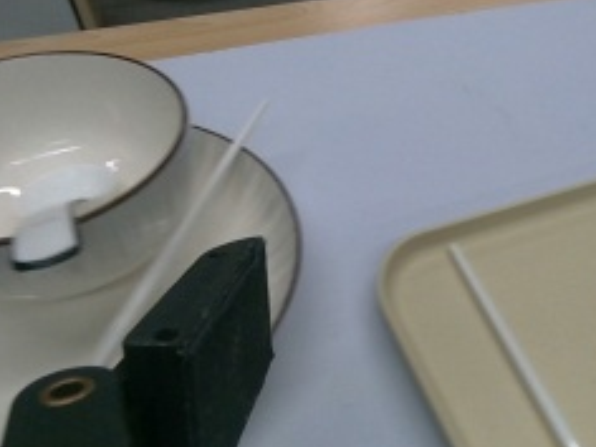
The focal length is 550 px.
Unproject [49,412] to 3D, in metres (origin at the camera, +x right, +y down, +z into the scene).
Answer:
(-0.028, 0.022, 0.067)

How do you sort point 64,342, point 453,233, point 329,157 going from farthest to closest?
point 329,157 → point 453,233 → point 64,342

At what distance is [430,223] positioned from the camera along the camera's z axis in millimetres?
279

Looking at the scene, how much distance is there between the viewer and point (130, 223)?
20.6 cm

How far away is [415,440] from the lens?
0.666 feet

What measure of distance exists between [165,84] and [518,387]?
196mm

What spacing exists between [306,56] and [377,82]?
57mm

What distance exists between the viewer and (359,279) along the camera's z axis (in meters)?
0.258

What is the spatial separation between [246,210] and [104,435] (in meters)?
0.211

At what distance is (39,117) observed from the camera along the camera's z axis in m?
0.262

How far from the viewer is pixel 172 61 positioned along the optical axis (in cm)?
38.8

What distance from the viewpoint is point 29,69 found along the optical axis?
25.9 centimetres

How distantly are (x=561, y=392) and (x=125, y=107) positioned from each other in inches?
8.92

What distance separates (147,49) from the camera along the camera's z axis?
428 millimetres

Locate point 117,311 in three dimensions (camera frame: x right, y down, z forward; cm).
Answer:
(-7.5, 3.8, 24.5)

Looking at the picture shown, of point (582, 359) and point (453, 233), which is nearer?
point (582, 359)

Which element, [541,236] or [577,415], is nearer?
[577,415]

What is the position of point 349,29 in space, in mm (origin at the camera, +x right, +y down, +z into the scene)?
(43, -156, 445)

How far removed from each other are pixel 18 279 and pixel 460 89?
0.916ft

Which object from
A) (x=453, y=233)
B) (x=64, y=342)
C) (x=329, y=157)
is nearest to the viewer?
(x=64, y=342)

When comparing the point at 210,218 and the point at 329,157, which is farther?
the point at 329,157

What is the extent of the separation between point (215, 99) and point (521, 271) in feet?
0.705

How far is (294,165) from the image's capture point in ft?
1.032
